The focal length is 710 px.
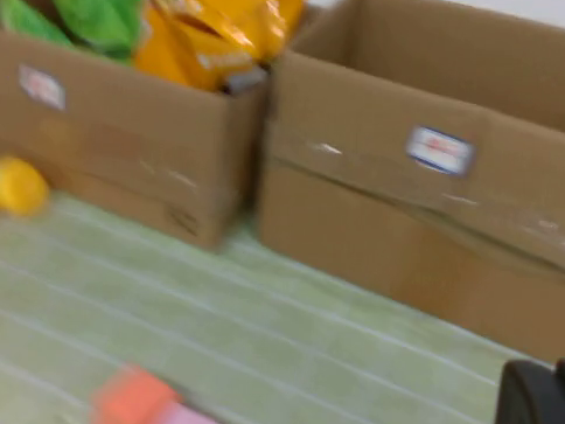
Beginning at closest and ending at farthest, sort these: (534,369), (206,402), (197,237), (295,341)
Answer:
(534,369), (206,402), (295,341), (197,237)

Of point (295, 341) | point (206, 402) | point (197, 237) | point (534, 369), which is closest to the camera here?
point (534, 369)

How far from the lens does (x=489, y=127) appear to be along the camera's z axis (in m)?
0.448

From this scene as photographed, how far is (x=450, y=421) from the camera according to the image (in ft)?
1.606

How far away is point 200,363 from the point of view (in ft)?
1.634

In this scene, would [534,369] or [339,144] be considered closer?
[534,369]

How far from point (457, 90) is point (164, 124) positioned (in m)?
0.268

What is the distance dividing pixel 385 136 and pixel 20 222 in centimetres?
31.7

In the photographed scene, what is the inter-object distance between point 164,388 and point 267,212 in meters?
0.193

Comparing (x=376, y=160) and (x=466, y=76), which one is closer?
(x=376, y=160)

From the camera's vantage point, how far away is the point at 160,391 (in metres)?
0.433

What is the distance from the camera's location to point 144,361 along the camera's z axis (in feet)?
1.619

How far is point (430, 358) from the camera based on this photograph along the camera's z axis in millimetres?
532

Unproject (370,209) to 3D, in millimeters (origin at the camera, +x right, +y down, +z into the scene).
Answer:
(66, -2, 529)

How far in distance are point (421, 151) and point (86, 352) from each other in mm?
270

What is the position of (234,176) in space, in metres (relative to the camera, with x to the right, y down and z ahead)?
(-0.039, -0.028, 0.570)

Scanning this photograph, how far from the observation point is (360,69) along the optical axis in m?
0.679

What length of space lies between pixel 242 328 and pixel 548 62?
333 mm

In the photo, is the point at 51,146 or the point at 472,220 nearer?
the point at 472,220

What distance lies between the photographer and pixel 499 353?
1.791ft

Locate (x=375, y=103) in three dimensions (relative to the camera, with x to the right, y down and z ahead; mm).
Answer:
(62, -72, 473)

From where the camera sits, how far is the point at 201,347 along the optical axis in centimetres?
51.1

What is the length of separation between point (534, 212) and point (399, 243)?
106 millimetres
